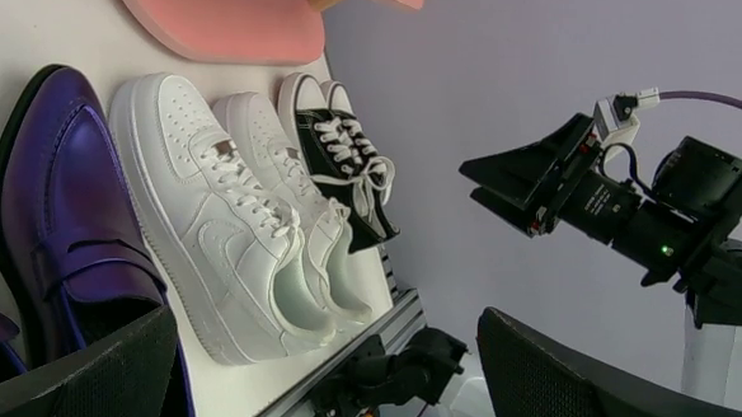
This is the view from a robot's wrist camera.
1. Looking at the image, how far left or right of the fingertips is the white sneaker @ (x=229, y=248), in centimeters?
Left 8.5 centimeters
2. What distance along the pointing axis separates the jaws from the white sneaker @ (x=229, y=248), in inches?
7.4 inches
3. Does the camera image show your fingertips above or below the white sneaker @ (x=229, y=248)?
Below
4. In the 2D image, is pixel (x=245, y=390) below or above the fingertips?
Below
